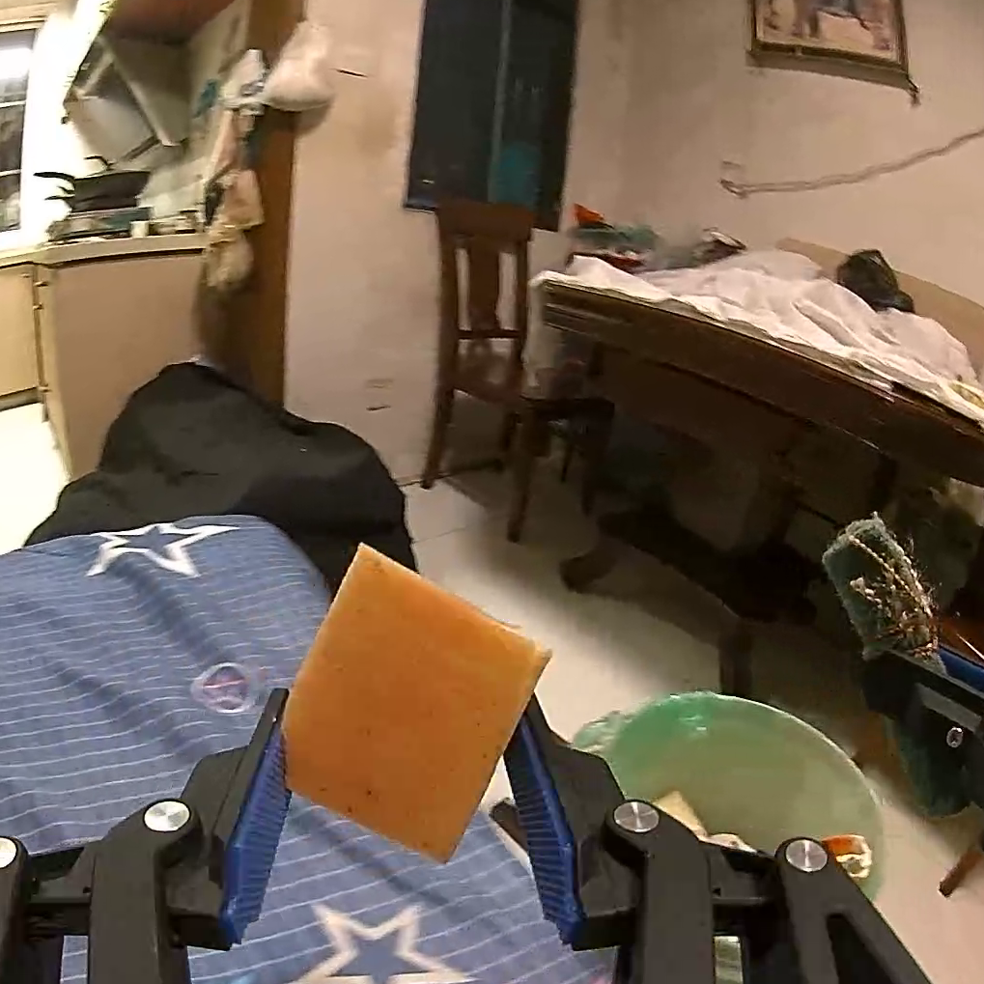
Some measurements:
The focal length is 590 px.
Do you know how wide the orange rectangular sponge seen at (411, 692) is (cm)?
Side to side, the width of the orange rectangular sponge seen at (411, 692) is about 3.7 cm.
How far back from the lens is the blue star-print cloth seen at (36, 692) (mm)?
Looking through the camera, the blue star-print cloth seen at (36, 692) is about 325 mm away.
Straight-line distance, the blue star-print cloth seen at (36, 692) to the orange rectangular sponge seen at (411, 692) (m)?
The distance separating the blue star-print cloth seen at (36, 692) and the orange rectangular sponge seen at (411, 692) is roughly 0.339 m.
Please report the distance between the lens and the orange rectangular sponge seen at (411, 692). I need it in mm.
Relative to the camera, the orange rectangular sponge seen at (411, 692) sits at a depth of 96 mm.
